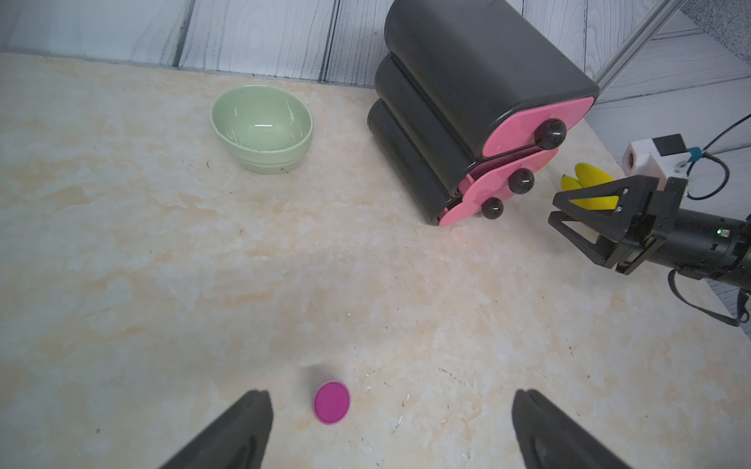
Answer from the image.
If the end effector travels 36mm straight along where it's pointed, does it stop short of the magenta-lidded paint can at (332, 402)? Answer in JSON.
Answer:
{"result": true}
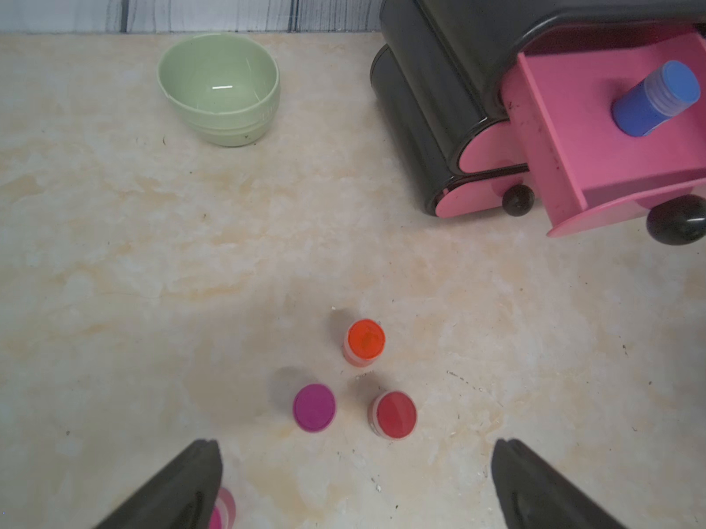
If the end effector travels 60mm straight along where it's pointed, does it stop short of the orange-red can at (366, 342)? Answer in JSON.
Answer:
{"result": true}
